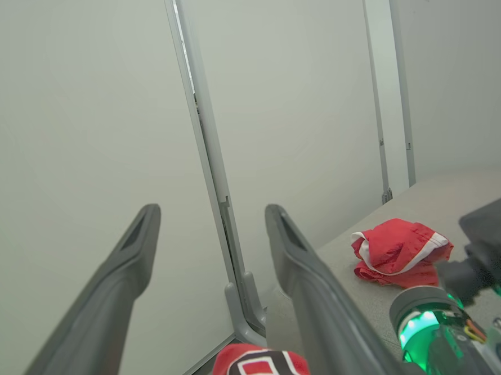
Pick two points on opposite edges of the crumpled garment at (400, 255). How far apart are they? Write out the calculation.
Physical span ≈ 11.1 cm
Opposite edges: (397, 285), (405, 220)
Span in the image = √((405 - 397)² + (285 - 220)²) = 65 px
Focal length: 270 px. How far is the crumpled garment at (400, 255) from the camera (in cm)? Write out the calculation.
Depth = focal length × physical span / span in the image = 270 × 11.1 / 65 = 46.1 cm
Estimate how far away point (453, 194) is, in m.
0.780
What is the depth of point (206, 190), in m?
0.790
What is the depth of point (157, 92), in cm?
68.4
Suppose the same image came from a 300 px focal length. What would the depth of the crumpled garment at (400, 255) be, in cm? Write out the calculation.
Depth = focal length × physical span / span in the image = 300 × 11.1 / 65 = 51.2 cm
